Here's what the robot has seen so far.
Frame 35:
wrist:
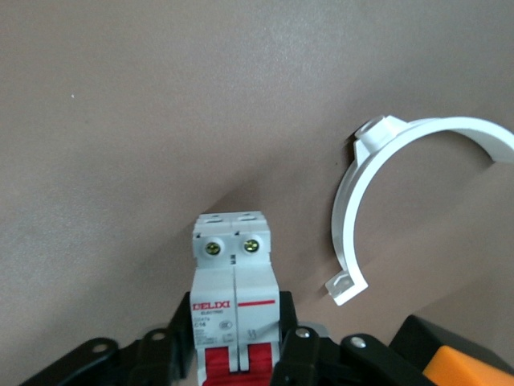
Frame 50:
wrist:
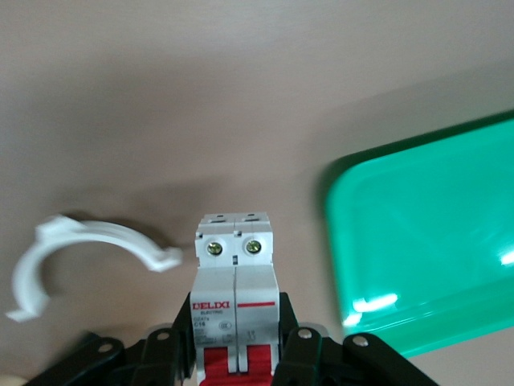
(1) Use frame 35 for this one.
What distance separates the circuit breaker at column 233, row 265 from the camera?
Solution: About 141 mm
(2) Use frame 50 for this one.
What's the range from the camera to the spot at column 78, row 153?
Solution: About 239 mm
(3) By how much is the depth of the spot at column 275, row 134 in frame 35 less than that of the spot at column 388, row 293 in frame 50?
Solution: 180 mm
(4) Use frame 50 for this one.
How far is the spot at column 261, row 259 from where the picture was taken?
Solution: About 146 mm
